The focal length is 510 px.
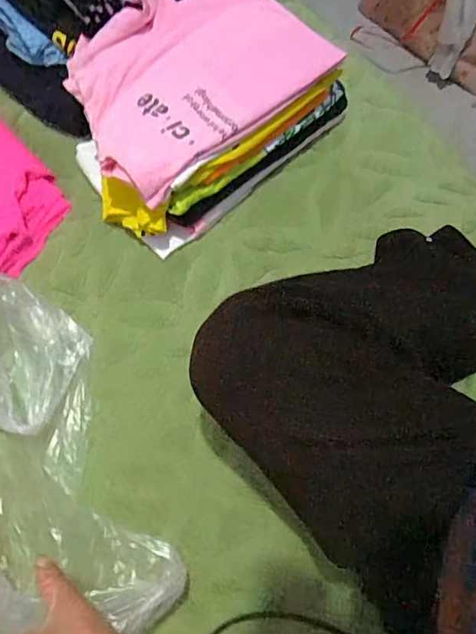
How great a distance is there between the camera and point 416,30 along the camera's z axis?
110.1 cm

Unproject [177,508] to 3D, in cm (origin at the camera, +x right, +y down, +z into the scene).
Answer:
(-6.2, 19.4, 52.5)

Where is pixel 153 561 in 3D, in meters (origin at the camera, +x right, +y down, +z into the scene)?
(-0.084, 0.241, 0.513)

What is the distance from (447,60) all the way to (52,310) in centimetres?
98.5

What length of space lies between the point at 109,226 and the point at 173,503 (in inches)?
13.05

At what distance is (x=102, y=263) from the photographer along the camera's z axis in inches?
24.44

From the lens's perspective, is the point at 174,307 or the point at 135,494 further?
the point at 174,307

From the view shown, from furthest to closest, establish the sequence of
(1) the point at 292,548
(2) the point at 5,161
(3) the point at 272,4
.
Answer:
(2) the point at 5,161 → (3) the point at 272,4 → (1) the point at 292,548

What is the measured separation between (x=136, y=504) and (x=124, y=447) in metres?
0.058

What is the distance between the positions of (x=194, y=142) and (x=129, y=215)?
126 mm

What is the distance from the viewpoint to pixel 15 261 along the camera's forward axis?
63.5 cm

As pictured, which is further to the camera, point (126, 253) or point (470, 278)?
point (126, 253)

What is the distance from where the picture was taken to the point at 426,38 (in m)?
1.117

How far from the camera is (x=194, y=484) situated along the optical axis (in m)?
0.529

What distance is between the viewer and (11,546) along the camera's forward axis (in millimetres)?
539

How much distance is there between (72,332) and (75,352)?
0.95 inches

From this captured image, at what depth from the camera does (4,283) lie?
563 mm

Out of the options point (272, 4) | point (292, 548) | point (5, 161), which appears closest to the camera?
point (292, 548)

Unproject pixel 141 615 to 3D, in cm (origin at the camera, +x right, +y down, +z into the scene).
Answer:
(-8.1, 24.9, 43.4)

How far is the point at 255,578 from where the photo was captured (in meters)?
0.505

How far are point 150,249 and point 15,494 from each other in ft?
1.007

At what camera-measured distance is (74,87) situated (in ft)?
1.901

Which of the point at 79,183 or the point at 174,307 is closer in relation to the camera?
the point at 174,307
